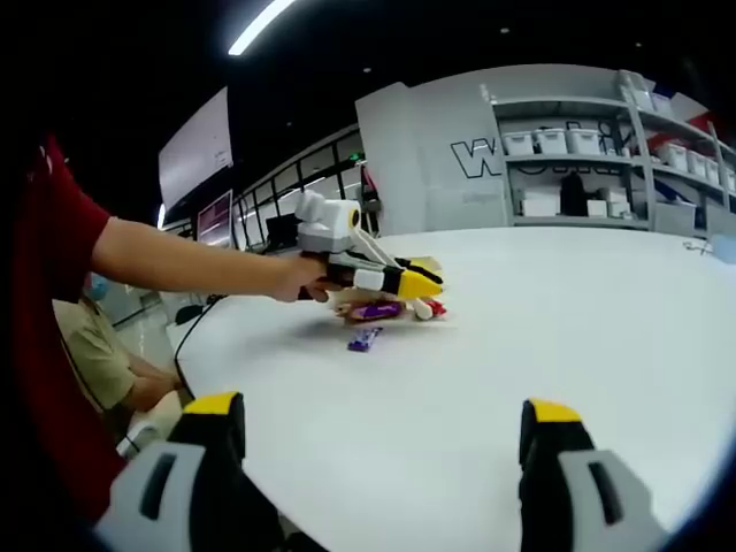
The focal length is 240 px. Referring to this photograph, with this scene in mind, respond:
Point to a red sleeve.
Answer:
(46, 265)

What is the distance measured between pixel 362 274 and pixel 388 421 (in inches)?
6.17

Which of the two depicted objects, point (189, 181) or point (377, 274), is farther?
point (189, 181)

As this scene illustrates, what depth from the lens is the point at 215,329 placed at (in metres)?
0.410

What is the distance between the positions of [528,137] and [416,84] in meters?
1.552

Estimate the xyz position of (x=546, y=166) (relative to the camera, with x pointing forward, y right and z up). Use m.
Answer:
(1.764, 1.690, 1.242)

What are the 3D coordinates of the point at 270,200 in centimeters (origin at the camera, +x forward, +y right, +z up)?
(446.4, -227.6, 185.9)

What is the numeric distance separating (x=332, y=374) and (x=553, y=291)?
32.7cm

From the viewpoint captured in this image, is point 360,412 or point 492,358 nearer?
point 360,412

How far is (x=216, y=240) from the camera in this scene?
0.789 metres

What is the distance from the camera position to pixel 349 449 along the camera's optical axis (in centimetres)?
13.7

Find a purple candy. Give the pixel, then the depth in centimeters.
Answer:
(365, 337), 27.5 centimeters

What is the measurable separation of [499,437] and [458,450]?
28mm

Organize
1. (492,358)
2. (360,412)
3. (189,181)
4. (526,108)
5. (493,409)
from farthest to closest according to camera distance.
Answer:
1. (526,108)
2. (189,181)
3. (492,358)
4. (360,412)
5. (493,409)

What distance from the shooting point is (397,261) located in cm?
32.6

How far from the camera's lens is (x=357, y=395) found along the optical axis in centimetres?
19.3

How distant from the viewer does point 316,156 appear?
361.6cm

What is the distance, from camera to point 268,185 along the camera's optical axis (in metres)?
4.379

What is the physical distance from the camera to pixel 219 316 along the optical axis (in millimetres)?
489

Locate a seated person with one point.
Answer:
(104, 345)
